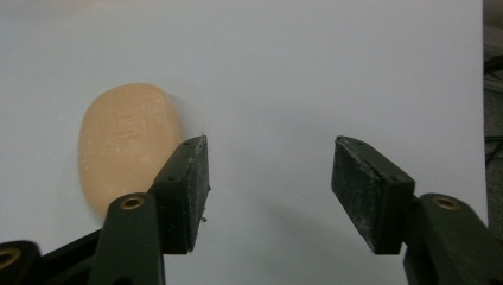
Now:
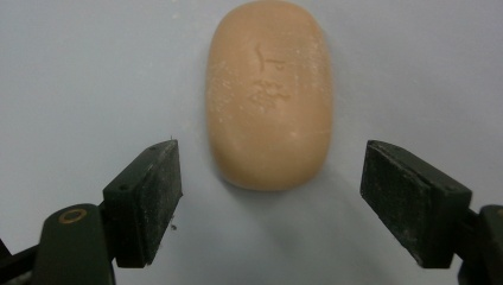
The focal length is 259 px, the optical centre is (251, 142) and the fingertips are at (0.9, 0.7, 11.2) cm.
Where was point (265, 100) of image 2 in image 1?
[120, 143]
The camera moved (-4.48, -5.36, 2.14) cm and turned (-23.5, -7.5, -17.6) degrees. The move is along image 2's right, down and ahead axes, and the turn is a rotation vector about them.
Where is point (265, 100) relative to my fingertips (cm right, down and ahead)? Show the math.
In image 1: (120, 143)
Lens distortion: small
Without the rotation = (120, 143) rotated by (23.5, 7.5, 17.6) degrees = (171, -3)
Disparity in y = -3 - 100 = -103 px
Pixels from centre = -3 - 142 = -145 px
Depth = (focal length · move down - pixels from centre · move ahead) / disparity = (259 · (-5.36) - (-145) · 2.14) / (-103) = (-1388.24 - (-310.3)) / (-103) = -1077.94 / (-103) = 10.5 cm
Right of the camera = (x - centre x) · depth / focal length = (265 - 251) · 10.5 / 259 = 0.6 cm
Down from the camera = (y - centre y) · depth / focal length = (100 - 142) · 10.5 / 259 = -1.7 cm
Offset = (right, down, depth) - fingertips = (0.6, -1.7, 10.5) - (0.9, 0.7, 11.2) = (-0.3, -2.4, -0.7) cm
Would closing now pinch that exact spot? no
